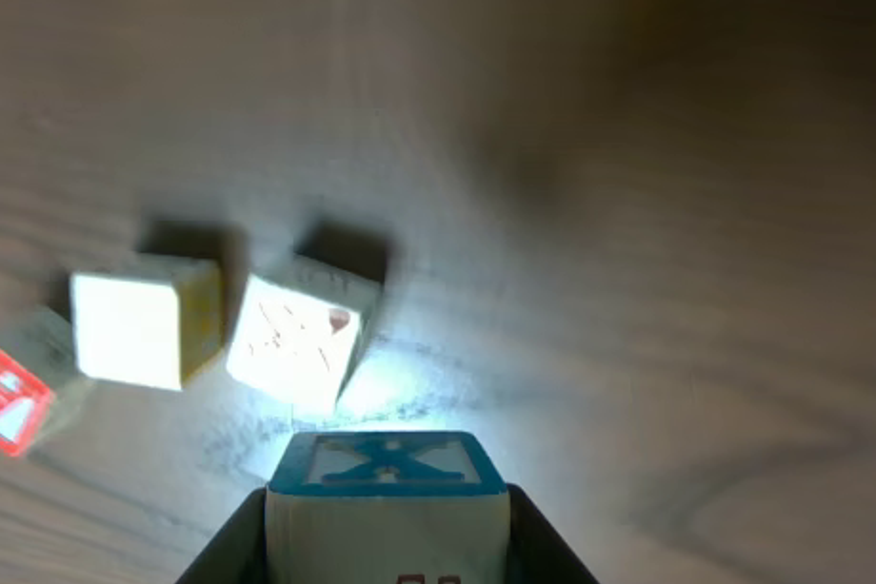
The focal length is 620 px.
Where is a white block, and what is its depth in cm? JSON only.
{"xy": [298, 347], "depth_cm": 16.1}
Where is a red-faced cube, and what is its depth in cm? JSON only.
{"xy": [14, 387], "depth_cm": 18.1}
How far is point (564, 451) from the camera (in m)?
0.19
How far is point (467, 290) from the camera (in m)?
0.18
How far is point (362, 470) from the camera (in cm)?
8.6
